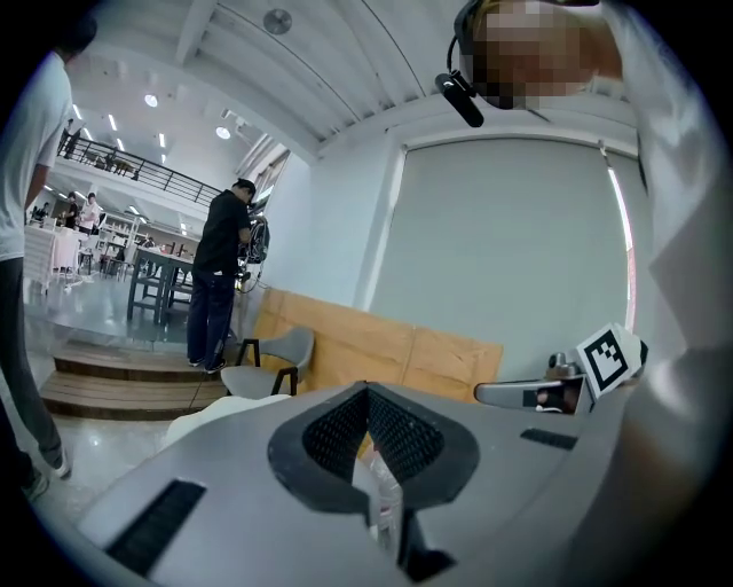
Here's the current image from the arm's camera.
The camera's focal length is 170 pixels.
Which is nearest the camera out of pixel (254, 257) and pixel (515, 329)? pixel (515, 329)
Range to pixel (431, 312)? about 1.03 m
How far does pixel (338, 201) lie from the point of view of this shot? about 1.45 m
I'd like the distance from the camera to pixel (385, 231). about 1.29 m
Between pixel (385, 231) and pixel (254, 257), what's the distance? about 1.15 m
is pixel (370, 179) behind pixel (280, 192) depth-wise no
